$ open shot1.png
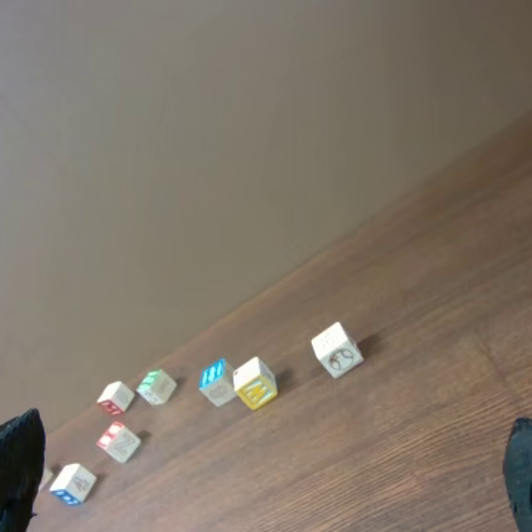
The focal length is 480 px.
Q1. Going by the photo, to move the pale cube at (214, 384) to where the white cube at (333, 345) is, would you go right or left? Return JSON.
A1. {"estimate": "right"}

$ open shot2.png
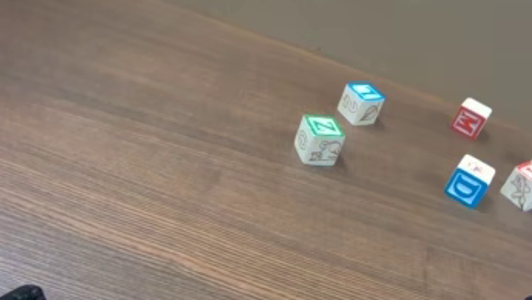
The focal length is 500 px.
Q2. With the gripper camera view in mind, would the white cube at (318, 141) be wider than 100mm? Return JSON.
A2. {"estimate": false}

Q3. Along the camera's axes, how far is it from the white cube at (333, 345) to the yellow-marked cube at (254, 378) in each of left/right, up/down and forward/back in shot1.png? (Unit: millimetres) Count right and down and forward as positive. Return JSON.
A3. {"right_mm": -67, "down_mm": 37, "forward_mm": 37}

